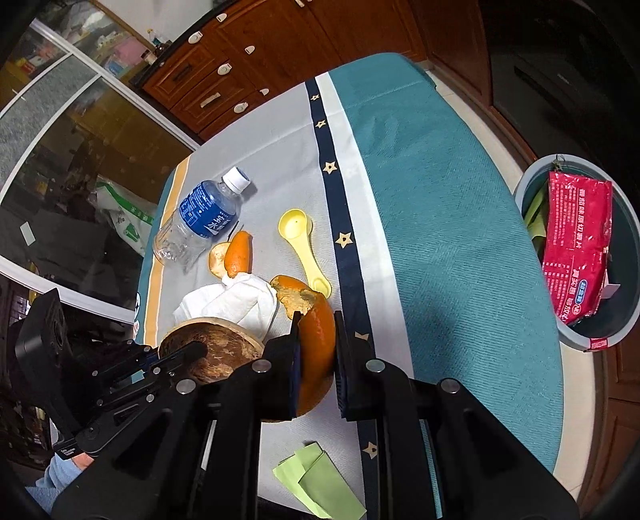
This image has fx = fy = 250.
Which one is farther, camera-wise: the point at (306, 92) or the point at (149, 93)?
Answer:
the point at (149, 93)
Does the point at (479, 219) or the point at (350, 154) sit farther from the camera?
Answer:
the point at (350, 154)
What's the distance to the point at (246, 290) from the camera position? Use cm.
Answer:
23.0 centimetres
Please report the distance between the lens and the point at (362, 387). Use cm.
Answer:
7.2 centimetres
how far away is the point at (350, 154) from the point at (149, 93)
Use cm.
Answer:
122.9 centimetres
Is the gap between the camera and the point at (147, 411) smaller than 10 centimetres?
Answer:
yep
